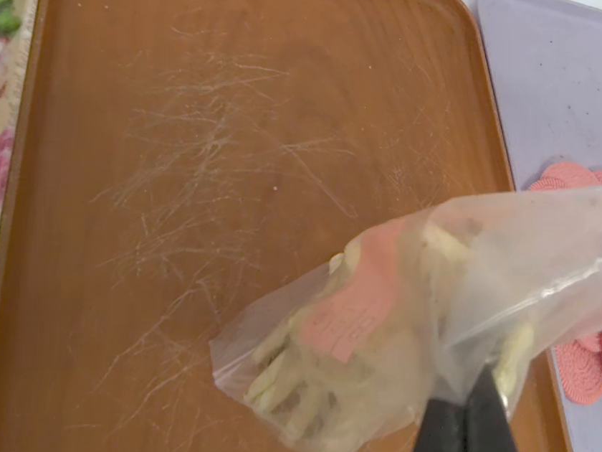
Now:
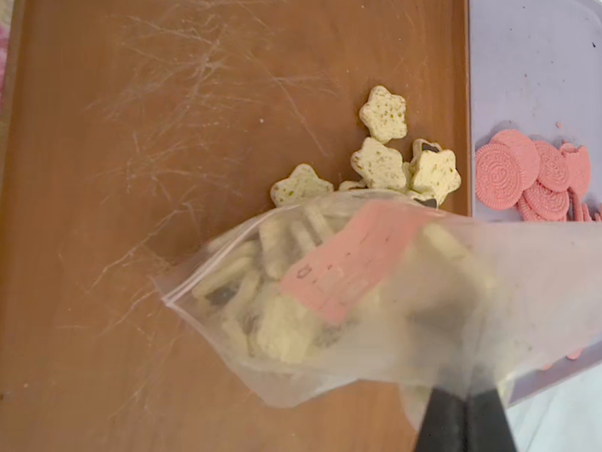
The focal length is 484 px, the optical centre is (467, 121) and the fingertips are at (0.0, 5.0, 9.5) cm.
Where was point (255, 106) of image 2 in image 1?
[266, 175]
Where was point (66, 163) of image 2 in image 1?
[74, 252]
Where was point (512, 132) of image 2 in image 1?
[565, 165]
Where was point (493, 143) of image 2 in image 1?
[544, 179]
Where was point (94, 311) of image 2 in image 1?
[104, 406]
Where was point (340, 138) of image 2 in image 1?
[362, 195]
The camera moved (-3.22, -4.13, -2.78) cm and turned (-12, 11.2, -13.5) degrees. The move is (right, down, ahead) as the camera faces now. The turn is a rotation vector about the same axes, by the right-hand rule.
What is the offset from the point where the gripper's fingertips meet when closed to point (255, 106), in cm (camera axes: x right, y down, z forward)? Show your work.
Same point in image 1: (266, 175)
Lens distortion: small
Without the rotation = (266, 175) rotated by (12, -11.2, 13.5) degrees = (146, 8)
Shift in x = 146 − 255 = -109 px
Pixels from centre = 146 − 467 = -321 px
Depth = (focal length × move right − pixels from centre × move ahead) ÷ shift = (484 × (-3.22) − (-321) × (-2.78)) ÷ (-109) = (-1558.48 − 892.38) ÷ (-109) = -2450.86 ÷ (-109) = 22.5 cm
Right of the camera = (x − centre x) × depth ÷ focal length = (255 − 467) × 22.5 ÷ 484 = -9.9 cm
Down from the camera = (y − centre y) × depth ÷ focal length = (106 − 121) × 22.5 ÷ 484 = -0.7 cm
Offset = (right, down, depth) − fingertips = (-9.9, -0.7, 22.5) − (0.0, 5.0, 9.5) = (-9.9, -5.7, 13.0) cm
Would the fingertips close on that exact spot? no
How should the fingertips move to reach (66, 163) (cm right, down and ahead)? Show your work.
Same point in image 1: (74, 252)
Lens distortion: small
Without the rotation = (74, 252) rotated by (12, -11.2, 13.5) degrees = (-119, 39)
Shift in x = -119 − 66 = -185 px
Pixels from centre = -119 − 467 = -586 px
Depth = (focal length × move right − pixels from centre × move ahead) ÷ shift = (484 × (-3.22) − (-586) × (-2.78)) ÷ (-185) = (-1558.48 − 1629.08) ÷ (-185) = -3187.56 ÷ (-185) = 17.2 cm
Right of the camera = (x − centre x) × depth ÷ focal length = (66 − 467) × 17.2 ÷ 484 = -14.3 cm
Down from the camera = (y − centre y) × depth ÷ focal length = (163 − 121) × 17.2 ÷ 484 = 1.5 cm
Offset = (right, down, depth) − fingertips = (-14.3, 1.5, 17.2) − (0.0, 5.0, 9.5) = (-14.3, -3.5, 7.7) cm
Would the fingertips close on that exact spot? no
